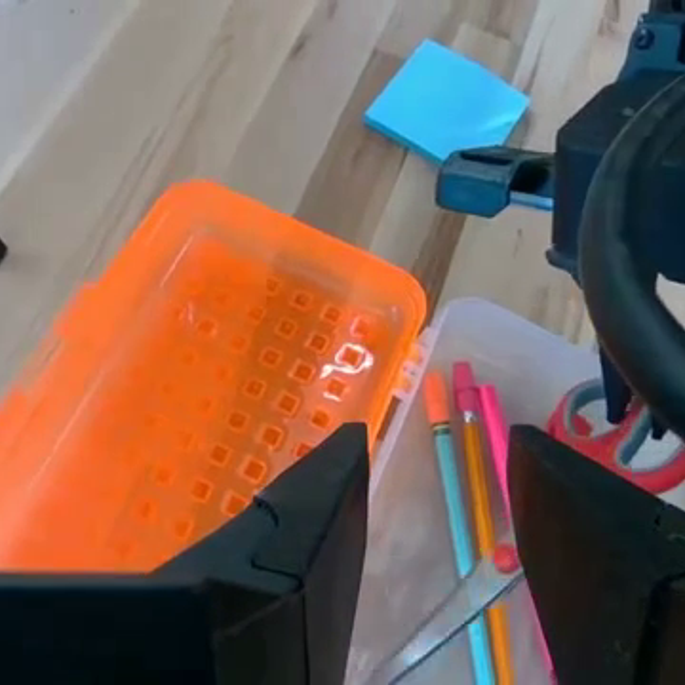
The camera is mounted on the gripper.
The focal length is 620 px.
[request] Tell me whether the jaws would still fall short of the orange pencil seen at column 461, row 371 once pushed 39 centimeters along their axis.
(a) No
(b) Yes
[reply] (a)
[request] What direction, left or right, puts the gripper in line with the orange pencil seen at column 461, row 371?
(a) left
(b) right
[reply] (b)
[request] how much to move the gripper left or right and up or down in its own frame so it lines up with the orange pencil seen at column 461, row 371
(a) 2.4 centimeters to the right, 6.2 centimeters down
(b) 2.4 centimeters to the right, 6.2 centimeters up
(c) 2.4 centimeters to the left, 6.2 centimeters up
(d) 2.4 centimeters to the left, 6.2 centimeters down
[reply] (a)
